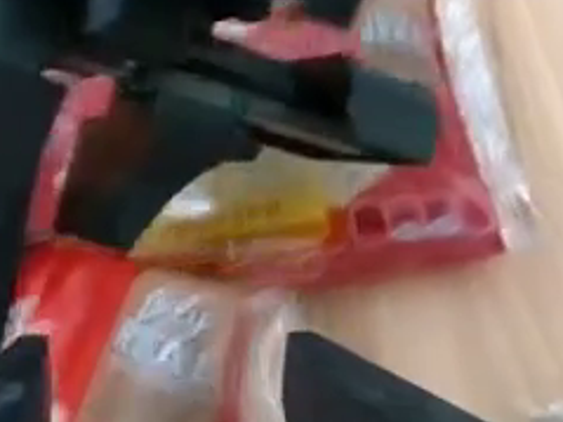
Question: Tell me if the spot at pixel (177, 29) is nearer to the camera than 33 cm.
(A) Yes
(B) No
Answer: A

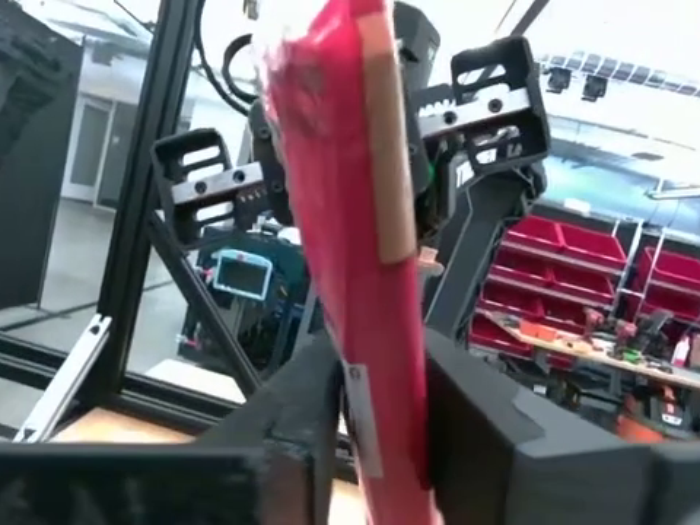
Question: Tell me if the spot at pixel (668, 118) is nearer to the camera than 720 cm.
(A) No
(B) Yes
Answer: B

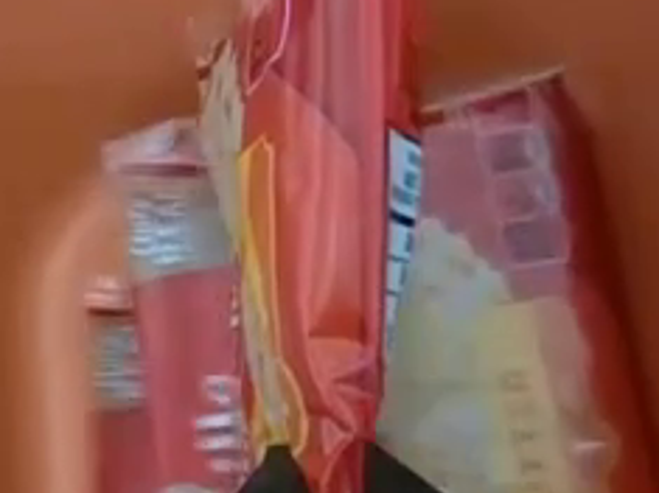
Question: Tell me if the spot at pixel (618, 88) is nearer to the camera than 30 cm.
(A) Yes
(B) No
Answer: A

